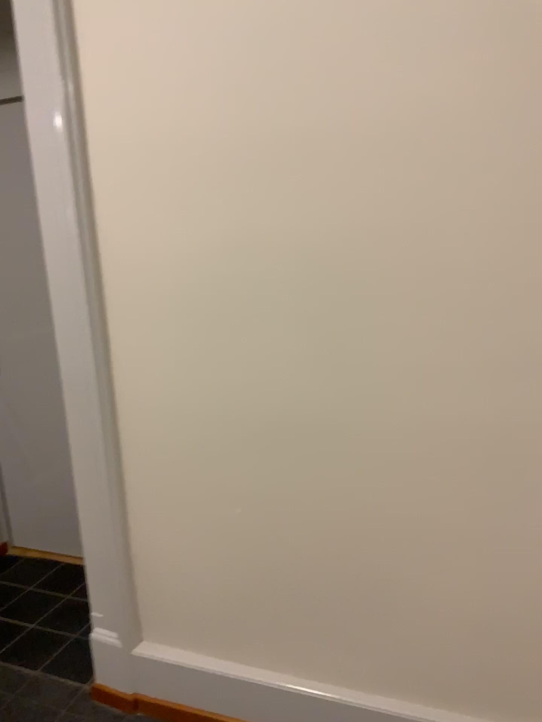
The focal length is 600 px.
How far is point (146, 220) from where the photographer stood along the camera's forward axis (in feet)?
5.03

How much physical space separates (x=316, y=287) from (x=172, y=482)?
2.28ft

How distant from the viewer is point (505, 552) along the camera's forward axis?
4.47ft

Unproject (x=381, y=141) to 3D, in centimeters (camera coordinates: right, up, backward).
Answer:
(24, 46, -128)

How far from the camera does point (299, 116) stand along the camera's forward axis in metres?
1.33

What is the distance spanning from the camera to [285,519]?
156 centimetres

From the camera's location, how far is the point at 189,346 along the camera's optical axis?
1.56 meters

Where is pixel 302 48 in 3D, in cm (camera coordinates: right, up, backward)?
(7, 66, -130)

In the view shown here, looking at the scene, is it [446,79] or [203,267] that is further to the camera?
[203,267]

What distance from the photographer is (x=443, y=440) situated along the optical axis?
1367mm

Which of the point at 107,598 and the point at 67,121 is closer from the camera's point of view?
the point at 67,121

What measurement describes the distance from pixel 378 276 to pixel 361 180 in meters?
0.21

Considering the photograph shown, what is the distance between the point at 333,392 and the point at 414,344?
0.23m

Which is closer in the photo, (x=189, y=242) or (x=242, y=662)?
(x=189, y=242)

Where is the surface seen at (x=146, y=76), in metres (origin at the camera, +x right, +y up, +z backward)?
(-0.30, 0.67, -1.45)

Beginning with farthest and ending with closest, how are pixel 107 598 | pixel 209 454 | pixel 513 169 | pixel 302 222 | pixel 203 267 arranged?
1. pixel 107 598
2. pixel 209 454
3. pixel 203 267
4. pixel 302 222
5. pixel 513 169

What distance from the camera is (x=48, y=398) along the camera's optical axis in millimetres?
2643

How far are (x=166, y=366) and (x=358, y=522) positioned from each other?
0.64 meters

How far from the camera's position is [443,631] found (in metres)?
1.46

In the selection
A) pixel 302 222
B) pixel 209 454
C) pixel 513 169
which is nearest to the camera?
pixel 513 169

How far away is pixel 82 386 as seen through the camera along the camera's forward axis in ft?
5.51

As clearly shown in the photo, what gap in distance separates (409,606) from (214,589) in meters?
0.55

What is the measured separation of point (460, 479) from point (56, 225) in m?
1.19
